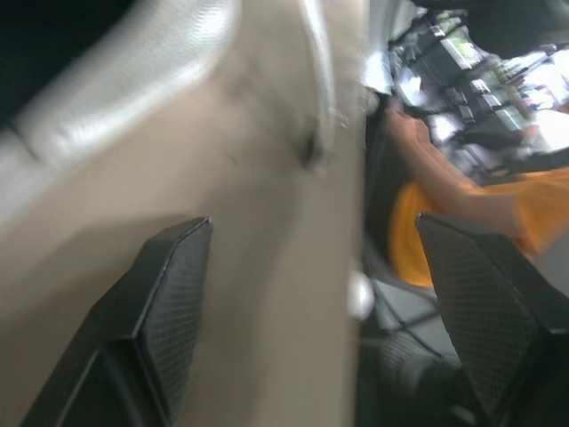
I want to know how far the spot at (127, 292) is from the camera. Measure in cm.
6.7 centimetres.
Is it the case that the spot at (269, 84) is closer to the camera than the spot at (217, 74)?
No.
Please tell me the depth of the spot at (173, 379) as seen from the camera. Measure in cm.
6.6 centimetres.
